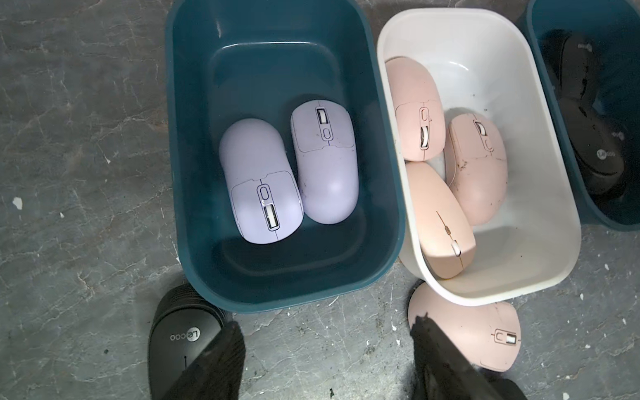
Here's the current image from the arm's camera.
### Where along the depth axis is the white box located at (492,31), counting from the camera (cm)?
26.6 cm

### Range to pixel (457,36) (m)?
0.274 m

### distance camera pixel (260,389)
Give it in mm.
249 mm

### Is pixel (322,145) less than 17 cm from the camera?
No

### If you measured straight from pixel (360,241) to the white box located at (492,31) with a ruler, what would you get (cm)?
23.9 cm

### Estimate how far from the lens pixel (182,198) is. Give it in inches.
7.7 in

